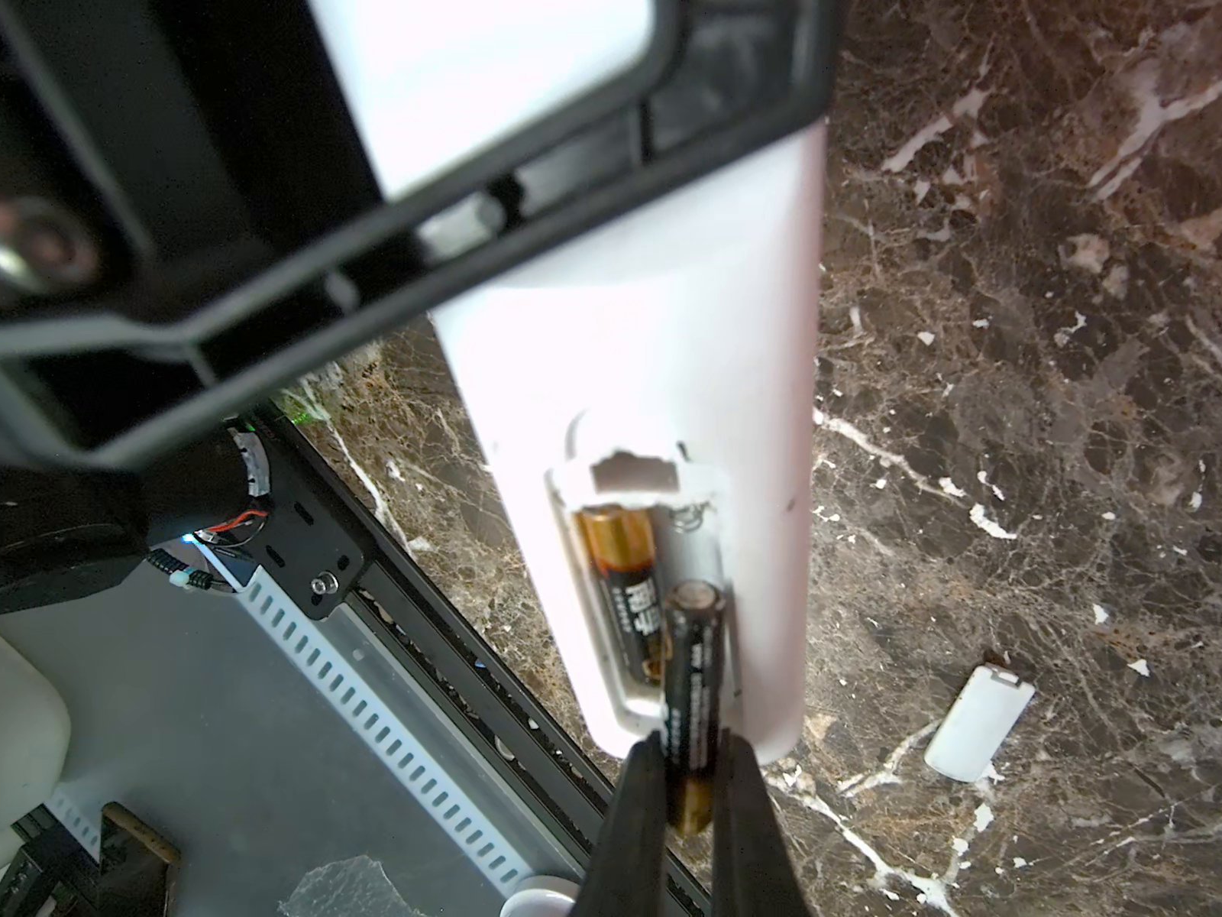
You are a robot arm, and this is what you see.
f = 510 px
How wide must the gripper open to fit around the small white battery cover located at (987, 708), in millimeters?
27 mm
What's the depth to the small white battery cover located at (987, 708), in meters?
0.231 m
